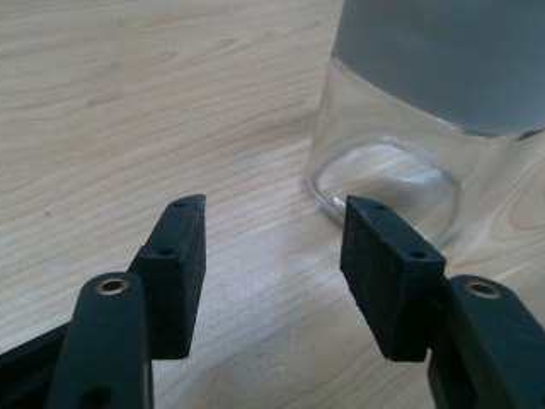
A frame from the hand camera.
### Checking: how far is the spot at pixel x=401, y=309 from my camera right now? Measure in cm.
7.8 cm

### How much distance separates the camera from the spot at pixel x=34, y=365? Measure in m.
0.060 m

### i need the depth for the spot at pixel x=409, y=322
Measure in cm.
8.0 cm

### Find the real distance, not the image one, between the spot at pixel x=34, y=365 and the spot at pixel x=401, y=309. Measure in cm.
7.0 cm

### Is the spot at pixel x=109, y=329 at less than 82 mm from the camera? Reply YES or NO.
YES

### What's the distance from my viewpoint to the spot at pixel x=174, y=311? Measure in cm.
7.6 cm

